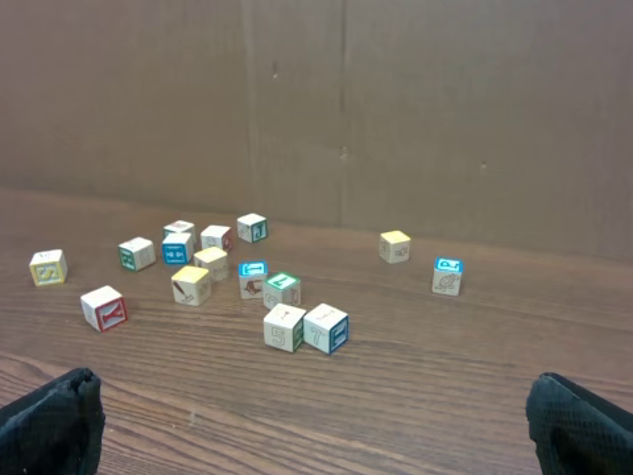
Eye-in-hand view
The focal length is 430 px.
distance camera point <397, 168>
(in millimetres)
approx. 601 mm
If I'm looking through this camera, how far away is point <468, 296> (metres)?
approx. 0.482 m
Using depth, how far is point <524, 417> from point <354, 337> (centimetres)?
approx. 15.9 cm
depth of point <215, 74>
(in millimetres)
approx. 639 mm
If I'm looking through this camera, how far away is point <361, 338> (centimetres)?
approx. 41.4 cm
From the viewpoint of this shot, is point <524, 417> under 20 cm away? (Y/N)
N
